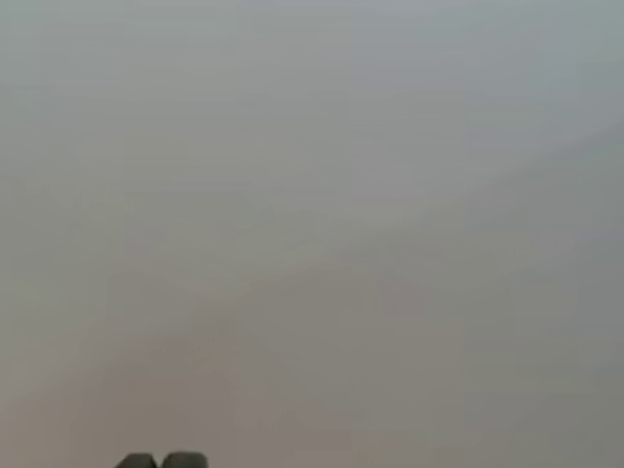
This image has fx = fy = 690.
(1) Can you tell how far the surface at x=9, y=156 is from the camera? Use cm. Just the number.
Solution: 53.7
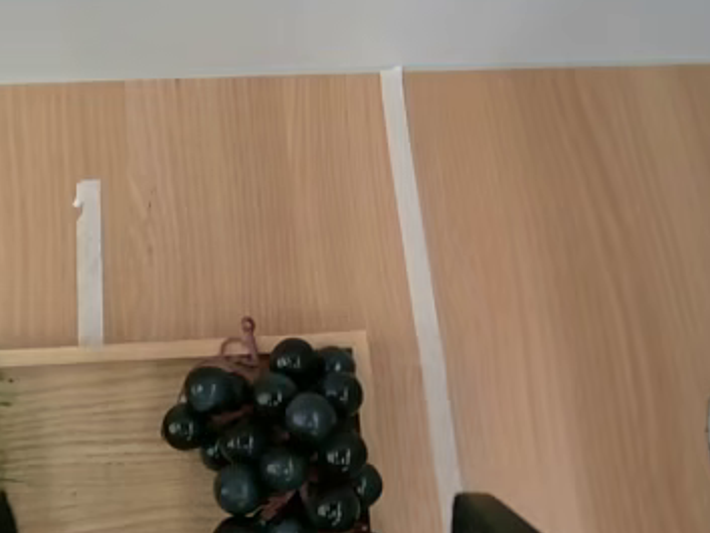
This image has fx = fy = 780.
(2) Can you tell how far the surface at x=286, y=21 is from the camera? Use cm. Just the number.
Solution: 39.6
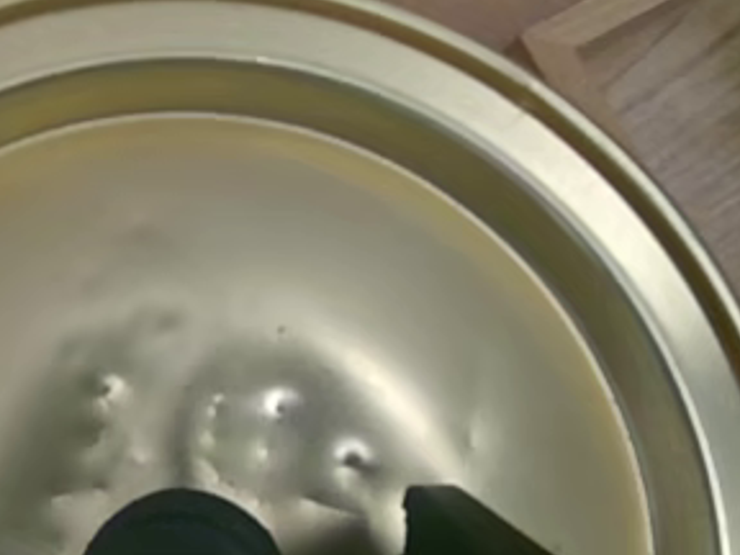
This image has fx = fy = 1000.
(3) Can you tell how far the surface at x=206, y=11 is from the camera? Use cm. Just the number.
Solution: 13.9
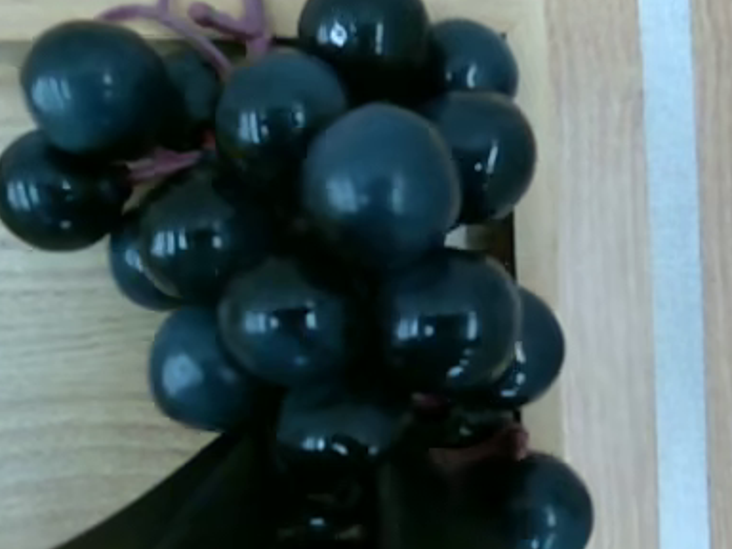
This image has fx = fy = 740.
(4) Can you tell how far the surface at x=542, y=269 is from the camera? Use cm. Just the number.
Solution: 13.9
